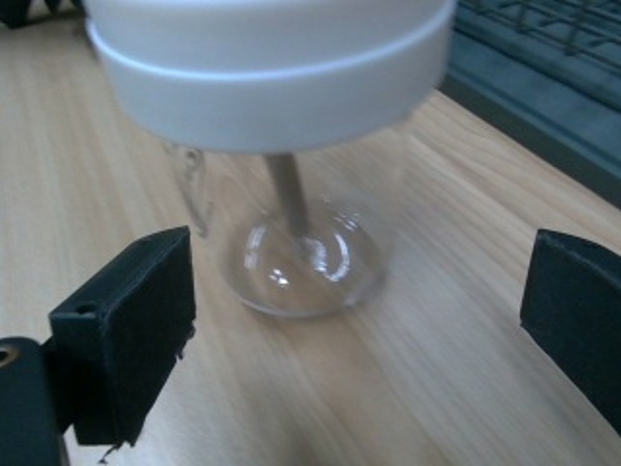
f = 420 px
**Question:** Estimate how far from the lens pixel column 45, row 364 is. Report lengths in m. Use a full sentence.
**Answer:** Pixel column 45, row 364 lies at roughly 0.059 meters from the camera.

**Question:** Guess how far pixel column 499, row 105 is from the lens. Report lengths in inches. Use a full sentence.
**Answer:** Pixel column 499, row 105 has a depth from the camera of 8.5 inches.

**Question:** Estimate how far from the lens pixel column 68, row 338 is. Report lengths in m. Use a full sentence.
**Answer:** Measured from the camera, pixel column 68, row 338 is 0.062 meters away.

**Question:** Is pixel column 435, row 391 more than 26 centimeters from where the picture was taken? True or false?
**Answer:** false

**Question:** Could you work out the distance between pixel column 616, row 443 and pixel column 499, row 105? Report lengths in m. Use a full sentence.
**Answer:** distance from pixel column 616, row 443 to pixel column 499, row 105 is roughly 0.158 meters

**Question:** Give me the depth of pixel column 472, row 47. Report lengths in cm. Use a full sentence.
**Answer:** Relative to the camera, pixel column 472, row 47 sits at a depth of 24.4 centimeters.

